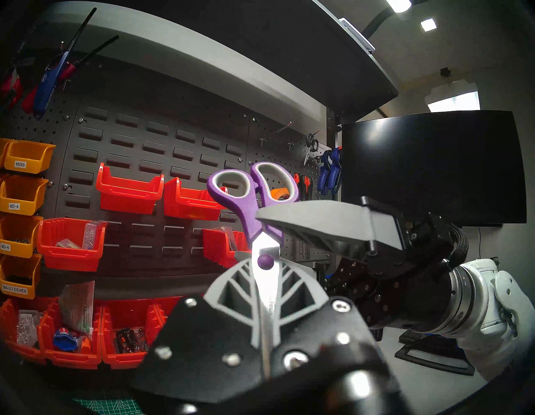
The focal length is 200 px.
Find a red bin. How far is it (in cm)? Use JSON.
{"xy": [121, 195], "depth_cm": 29.9}
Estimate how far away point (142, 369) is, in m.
0.048
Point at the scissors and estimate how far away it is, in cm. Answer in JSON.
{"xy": [264, 240], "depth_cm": 12.6}
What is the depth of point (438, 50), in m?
0.738
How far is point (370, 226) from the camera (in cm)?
10.1
